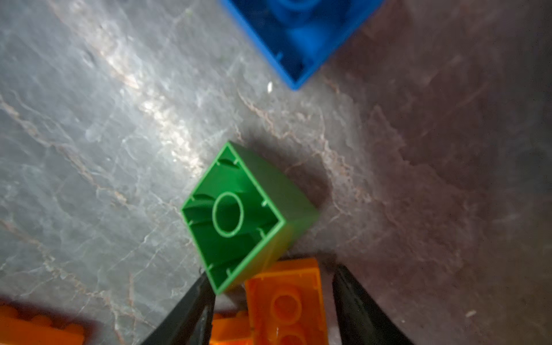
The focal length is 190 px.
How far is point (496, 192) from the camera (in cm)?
8.5
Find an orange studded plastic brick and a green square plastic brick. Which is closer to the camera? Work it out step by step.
Orange studded plastic brick: pixel (284, 290), depth ≈ 8.2 cm
Green square plastic brick: pixel (248, 212), depth ≈ 6.0 cm
Compare the depths: 6.0 < 8.2
Closer to the camera: green square plastic brick
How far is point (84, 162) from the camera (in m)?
0.074
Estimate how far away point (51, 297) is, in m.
0.098
